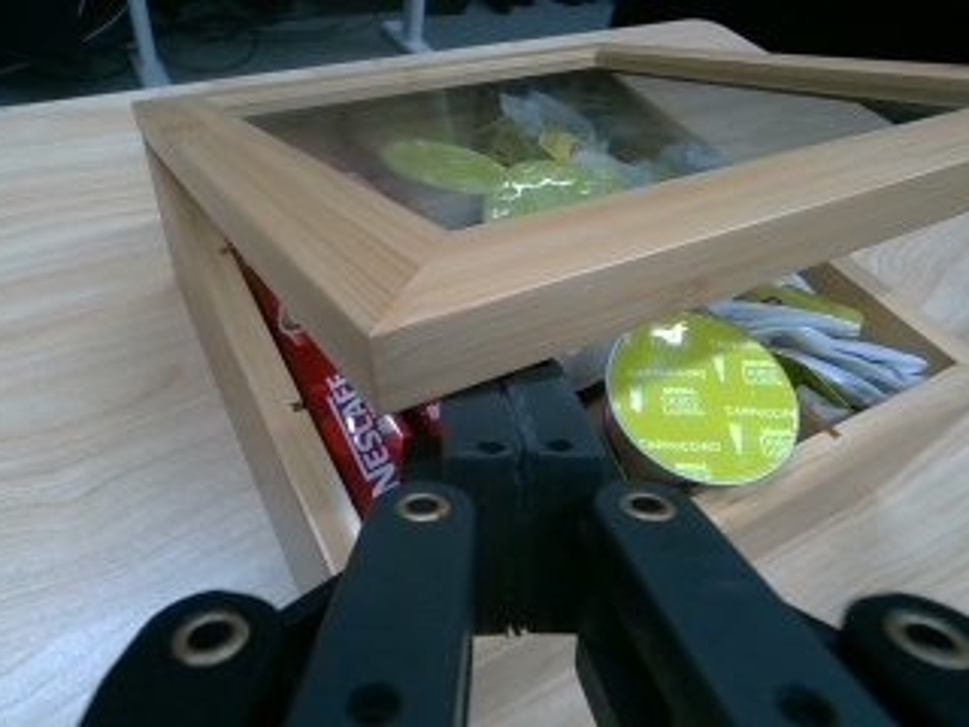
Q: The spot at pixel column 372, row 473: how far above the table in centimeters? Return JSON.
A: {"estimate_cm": 7.2}
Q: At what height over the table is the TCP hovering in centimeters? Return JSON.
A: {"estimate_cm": 13.0}
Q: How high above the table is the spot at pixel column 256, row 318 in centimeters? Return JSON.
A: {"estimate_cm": 7.4}
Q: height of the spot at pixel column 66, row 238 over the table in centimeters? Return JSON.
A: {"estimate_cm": 0.0}
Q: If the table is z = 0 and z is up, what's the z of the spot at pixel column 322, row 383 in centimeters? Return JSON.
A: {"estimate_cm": 7.4}
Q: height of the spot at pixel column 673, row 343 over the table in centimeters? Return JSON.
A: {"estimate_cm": 8.9}
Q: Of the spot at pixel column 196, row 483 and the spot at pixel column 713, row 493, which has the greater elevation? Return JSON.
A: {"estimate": "spot at pixel column 713, row 493"}
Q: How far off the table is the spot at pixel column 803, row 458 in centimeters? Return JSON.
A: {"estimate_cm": 7.5}
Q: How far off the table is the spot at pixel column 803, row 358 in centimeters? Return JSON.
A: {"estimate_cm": 7.3}
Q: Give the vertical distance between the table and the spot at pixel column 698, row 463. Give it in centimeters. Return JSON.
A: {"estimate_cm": 8.2}
